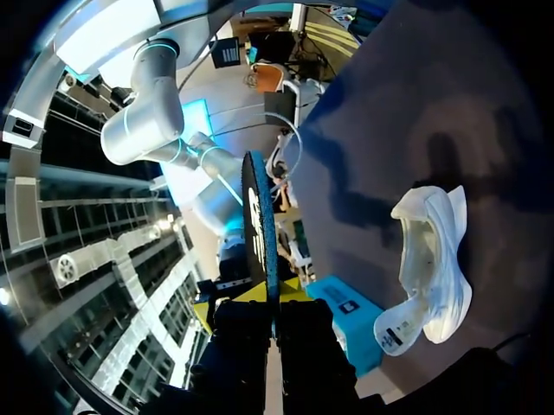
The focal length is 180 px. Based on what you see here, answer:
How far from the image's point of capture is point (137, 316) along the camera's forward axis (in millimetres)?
2907

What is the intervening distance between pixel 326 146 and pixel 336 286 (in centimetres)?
51.8

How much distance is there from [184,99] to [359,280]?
8.058 feet

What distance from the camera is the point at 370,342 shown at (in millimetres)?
400

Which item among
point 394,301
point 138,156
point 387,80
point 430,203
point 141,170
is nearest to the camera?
point 430,203

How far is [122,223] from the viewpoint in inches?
158.28

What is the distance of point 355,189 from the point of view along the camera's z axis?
1.488 ft

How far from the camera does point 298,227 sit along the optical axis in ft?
7.233

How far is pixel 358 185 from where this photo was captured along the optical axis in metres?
0.432

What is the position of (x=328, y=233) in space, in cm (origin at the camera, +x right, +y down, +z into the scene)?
(21.1, 8.3, 70.5)

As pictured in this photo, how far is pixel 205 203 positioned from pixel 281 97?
1279 mm

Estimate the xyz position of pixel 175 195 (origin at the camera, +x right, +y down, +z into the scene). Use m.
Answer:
(-1.085, -0.176, 1.774)

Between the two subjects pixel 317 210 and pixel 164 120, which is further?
pixel 317 210

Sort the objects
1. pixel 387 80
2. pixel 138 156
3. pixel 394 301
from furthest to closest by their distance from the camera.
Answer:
pixel 394 301
pixel 138 156
pixel 387 80

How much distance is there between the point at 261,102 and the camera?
6.051 feet

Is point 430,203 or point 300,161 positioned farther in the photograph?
point 300,161

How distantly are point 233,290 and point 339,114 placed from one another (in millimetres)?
452

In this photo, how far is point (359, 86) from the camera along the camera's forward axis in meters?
0.291

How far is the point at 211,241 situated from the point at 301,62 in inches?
96.83

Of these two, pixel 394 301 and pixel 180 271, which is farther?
pixel 180 271

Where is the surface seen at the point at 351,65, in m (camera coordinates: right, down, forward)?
(0.165, -0.317, 0.275)

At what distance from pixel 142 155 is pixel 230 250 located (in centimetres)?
28.4

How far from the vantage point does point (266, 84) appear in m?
1.427
